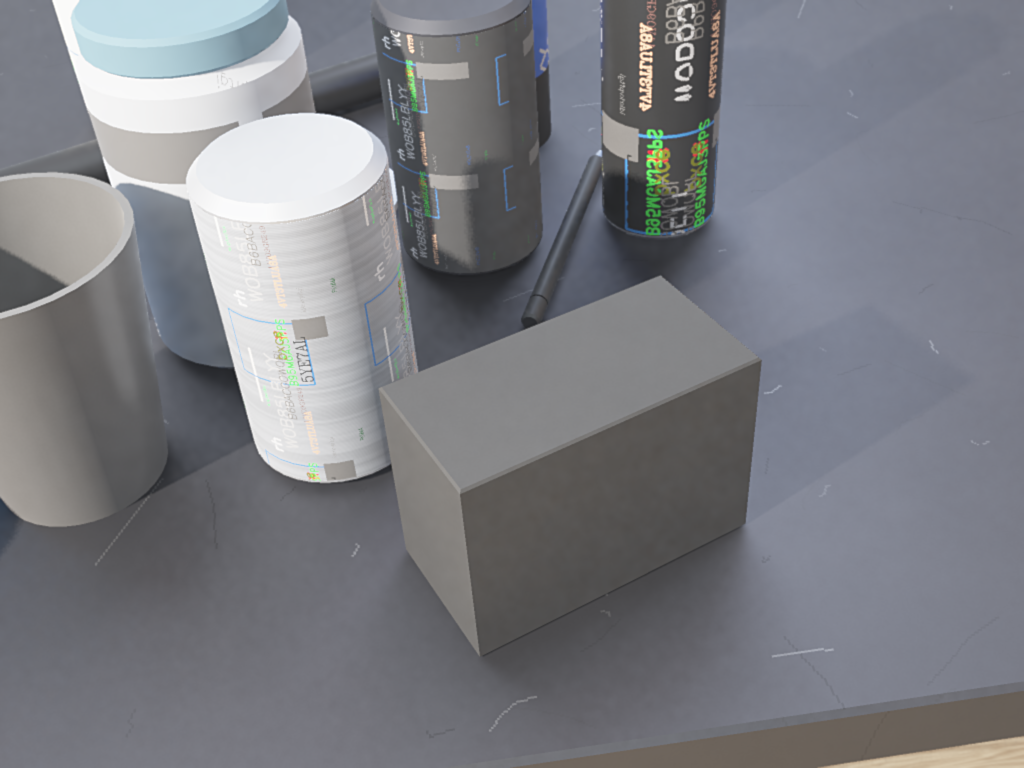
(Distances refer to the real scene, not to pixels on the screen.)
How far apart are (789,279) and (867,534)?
151 mm

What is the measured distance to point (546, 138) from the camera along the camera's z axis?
2.083 feet

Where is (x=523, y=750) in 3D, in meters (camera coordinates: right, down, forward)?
(0.003, 0.110, 0.359)

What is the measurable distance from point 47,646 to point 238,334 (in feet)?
0.398

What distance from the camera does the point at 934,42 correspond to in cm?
69.7

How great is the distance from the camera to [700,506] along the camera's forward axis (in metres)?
0.401

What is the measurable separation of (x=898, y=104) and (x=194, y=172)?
40.9 centimetres

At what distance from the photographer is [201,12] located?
42.4 centimetres

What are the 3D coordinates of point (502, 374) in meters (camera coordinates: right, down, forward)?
(-0.003, -0.003, 0.374)

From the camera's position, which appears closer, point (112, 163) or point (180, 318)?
point (112, 163)

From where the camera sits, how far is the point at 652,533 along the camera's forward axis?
39.6 cm

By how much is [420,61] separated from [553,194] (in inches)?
5.38

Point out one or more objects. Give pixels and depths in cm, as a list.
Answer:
- can (462, 130): 49.4 cm
- box (572, 457): 35.3 cm

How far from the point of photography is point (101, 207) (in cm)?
42.7

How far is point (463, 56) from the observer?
1.551 ft

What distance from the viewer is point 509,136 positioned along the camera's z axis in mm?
504

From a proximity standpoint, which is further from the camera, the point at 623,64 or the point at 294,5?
the point at 294,5

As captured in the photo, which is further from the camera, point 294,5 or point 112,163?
point 294,5
